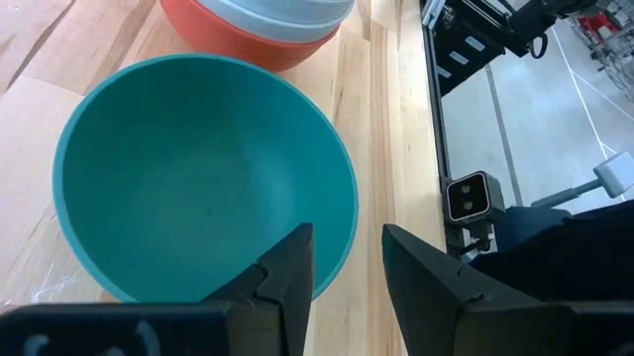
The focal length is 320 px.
Tell me the sideways distance I'd have to cover to line up with the white bowl at (282,31). (in inches)
Left by 1.4 inches
Looking at this wrist-camera photo, should the end effector go up or down to be pointed right at the white bowl at (282,31)?
Up
Horizontally speaking, is the turquoise bowl at (203,161) right of the tool tip?
No
8 inches forward along the gripper axis — would that still leave it short of the white bowl at (282,31)?
No
